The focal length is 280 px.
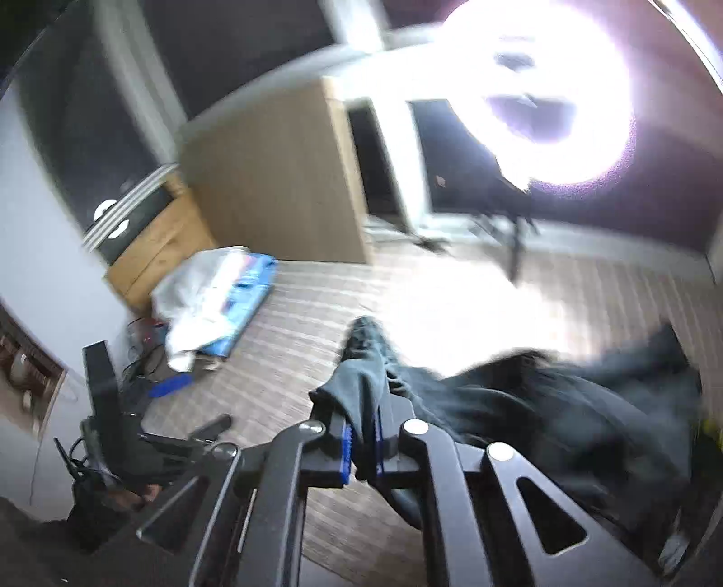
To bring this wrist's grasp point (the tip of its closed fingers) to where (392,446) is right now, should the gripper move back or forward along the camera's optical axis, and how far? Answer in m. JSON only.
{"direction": "back", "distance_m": 0.056}

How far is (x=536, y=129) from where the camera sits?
0.278m

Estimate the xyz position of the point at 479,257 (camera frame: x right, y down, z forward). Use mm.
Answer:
(229, -85, 510)

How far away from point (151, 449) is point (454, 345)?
16.13 inches

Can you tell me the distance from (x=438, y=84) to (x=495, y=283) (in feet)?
1.168

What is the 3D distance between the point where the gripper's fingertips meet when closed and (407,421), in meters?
0.052

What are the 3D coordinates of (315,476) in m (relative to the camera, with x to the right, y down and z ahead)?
(-0.013, 0.047, 0.064)

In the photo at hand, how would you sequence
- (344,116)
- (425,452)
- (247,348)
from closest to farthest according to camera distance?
(425,452) → (344,116) → (247,348)

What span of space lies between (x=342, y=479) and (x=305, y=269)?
23.90 inches

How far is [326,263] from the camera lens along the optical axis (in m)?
0.635

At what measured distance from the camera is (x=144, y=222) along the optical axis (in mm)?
647

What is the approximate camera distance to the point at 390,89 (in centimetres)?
36.5

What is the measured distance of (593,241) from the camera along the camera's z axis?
433mm

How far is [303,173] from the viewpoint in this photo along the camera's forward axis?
0.501 metres

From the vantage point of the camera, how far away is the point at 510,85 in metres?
0.264

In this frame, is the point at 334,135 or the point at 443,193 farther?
the point at 443,193

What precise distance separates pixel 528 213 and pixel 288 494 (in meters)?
0.617

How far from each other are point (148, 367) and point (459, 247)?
0.851 meters

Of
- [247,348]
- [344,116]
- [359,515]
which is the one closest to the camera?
[359,515]

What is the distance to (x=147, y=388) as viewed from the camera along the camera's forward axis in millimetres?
232

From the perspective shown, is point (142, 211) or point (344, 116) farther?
point (142, 211)

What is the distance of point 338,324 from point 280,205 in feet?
0.993

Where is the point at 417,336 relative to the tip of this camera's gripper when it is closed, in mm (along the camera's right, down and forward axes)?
(86, 20, 309)

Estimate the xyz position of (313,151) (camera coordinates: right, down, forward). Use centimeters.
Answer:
(-9.1, -27.6, 46.0)

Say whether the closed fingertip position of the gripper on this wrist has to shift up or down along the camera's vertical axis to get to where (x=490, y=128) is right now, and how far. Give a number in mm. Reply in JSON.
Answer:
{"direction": "up", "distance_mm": 272}

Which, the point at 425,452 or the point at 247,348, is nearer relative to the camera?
the point at 425,452

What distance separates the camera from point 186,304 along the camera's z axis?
17.72 inches
